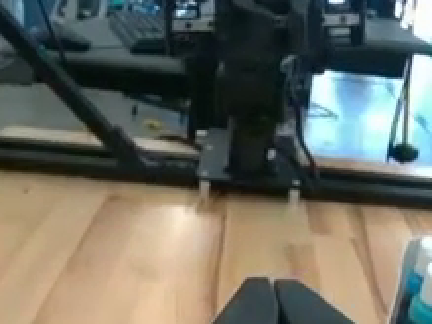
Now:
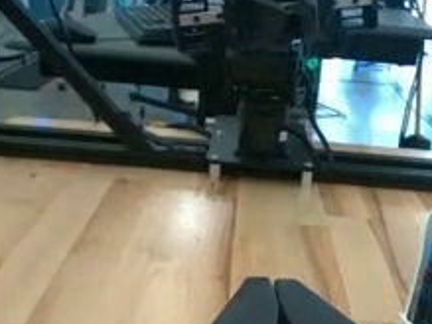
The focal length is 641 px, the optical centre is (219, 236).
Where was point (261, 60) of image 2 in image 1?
[250, 80]
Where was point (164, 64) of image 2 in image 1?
[156, 73]
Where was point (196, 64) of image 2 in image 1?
[187, 73]
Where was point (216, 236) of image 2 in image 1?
[204, 255]
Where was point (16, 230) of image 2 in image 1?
[11, 248]
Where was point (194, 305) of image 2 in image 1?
out of view
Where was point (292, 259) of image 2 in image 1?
hidden
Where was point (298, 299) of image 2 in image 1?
on the gripper
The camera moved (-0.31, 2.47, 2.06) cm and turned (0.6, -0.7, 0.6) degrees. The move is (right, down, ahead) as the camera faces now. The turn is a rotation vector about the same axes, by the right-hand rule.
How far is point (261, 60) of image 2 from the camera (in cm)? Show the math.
Same point in image 1: (250, 80)
Lens distortion: small
With the camera's turn undone = (250, 80) rotated by (-0.6, 0.7, -0.6) degrees = (256, 87)
Shift in y = 87 - 60 = 27 px
Pixels from centre = 87 - 236 = -149 px
Depth = (focal length * move down - pixels from centre * move ahead) / shift = (641 * 2.47 - (-149) * 2.06) / 27 = (1583.27 - (-306.94)) / 27 = 1890.21 / 27 = 70.0 cm
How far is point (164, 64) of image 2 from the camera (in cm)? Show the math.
Same point in image 1: (156, 73)
Lens distortion: small
With the camera's turn undone = (156, 73) rotated by (-0.6, 0.7, -0.6) degrees = (162, 81)
Shift in y = 81 - 64 = 17 px
Pixels from centre = 81 - 236 = -155 px
Depth = (focal length * move down - pixels from centre * move ahead) / shift = (641 * 2.47 - (-155) * 2.06) / 17 = (1583.27 - (-319.3)) / 17 = 1902.57 / 17 = 111.9 cm
